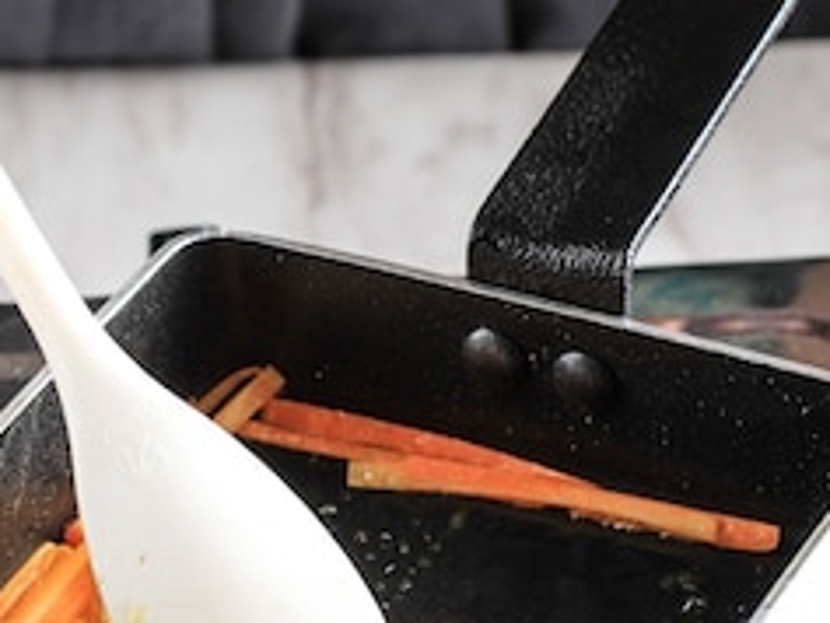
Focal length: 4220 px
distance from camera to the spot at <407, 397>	75.3 cm
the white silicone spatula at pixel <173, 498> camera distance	69.2 cm
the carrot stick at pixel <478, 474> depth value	75.0 cm
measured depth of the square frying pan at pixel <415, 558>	75.0 cm
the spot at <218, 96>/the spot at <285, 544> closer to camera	the spot at <285, 544>
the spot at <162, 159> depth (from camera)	95.0 cm
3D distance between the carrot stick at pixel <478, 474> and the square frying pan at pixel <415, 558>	1.9 cm
